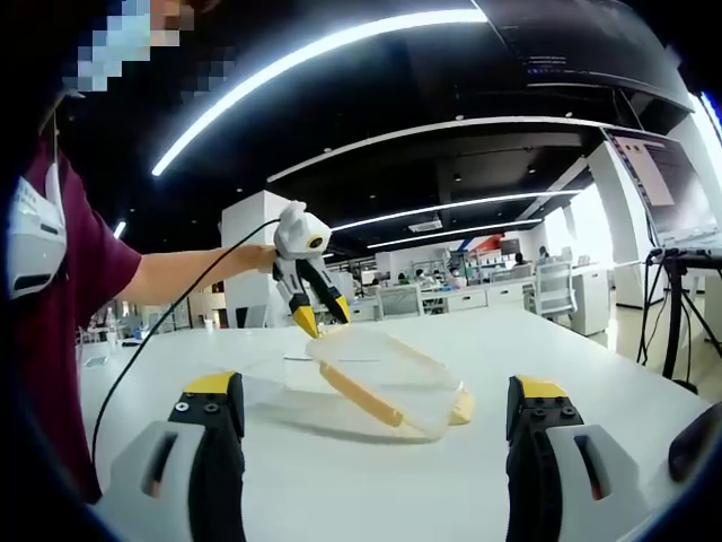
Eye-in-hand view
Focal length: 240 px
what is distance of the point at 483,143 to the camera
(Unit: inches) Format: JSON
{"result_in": 114.0}

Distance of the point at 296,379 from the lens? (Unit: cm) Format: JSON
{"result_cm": 43.5}

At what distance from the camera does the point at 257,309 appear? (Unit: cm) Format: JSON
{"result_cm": 186.8}

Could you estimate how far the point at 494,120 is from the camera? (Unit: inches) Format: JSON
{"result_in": 87.8}

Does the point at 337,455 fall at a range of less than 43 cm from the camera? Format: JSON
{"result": true}

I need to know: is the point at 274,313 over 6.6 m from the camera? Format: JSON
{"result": false}

